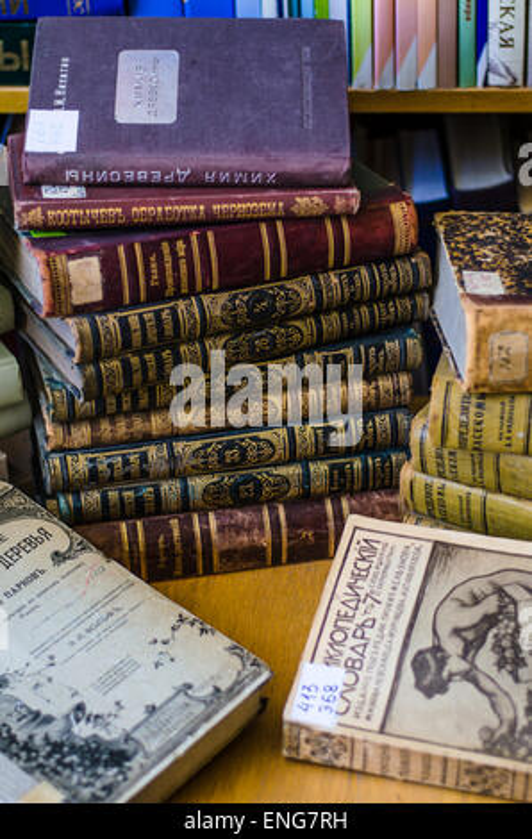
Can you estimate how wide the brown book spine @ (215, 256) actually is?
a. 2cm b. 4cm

b. 4cm

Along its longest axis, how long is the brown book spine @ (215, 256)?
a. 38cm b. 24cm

b. 24cm

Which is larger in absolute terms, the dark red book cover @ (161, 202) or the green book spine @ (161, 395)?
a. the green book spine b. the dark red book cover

a. the green book spine

